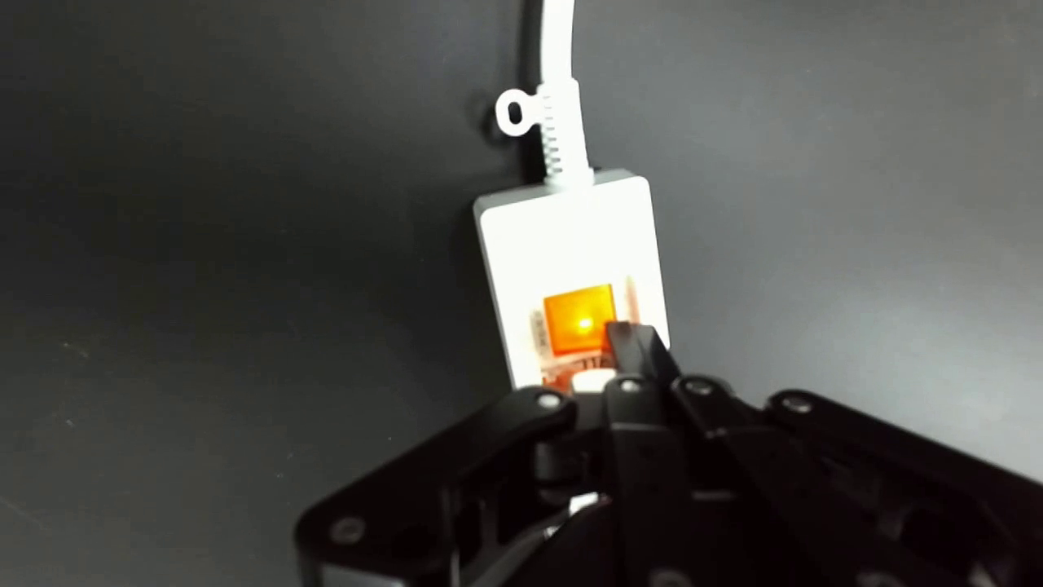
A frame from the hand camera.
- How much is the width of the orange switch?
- 2.1 centimeters
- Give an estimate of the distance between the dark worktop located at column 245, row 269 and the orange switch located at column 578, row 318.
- Looks like 10.9 centimeters.
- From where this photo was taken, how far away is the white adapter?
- I'd estimate 17.1 centimeters.
